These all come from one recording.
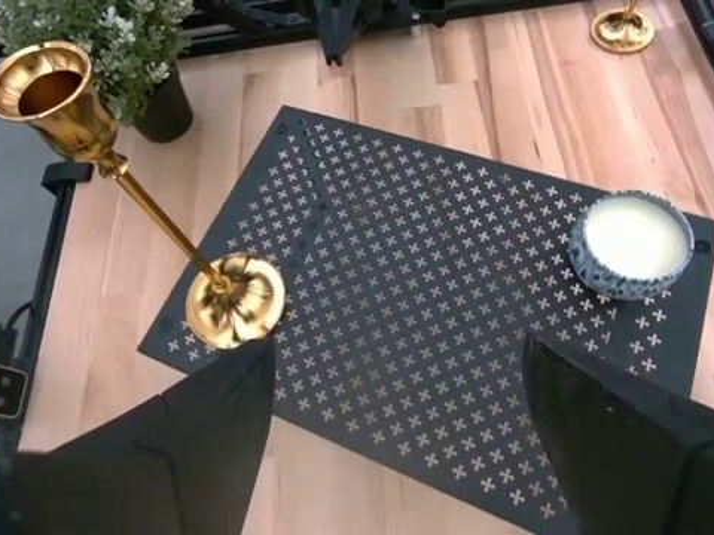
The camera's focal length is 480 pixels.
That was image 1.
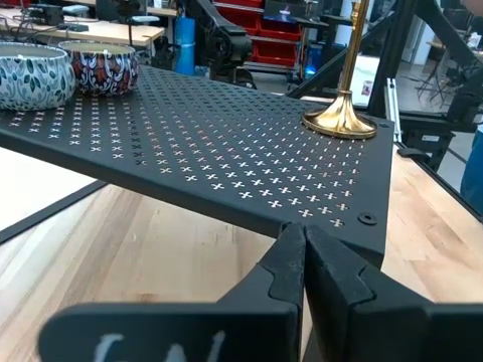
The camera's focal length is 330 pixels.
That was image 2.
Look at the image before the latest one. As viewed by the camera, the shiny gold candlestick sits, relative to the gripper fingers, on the left.
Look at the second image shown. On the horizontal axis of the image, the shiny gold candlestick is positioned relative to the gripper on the right.
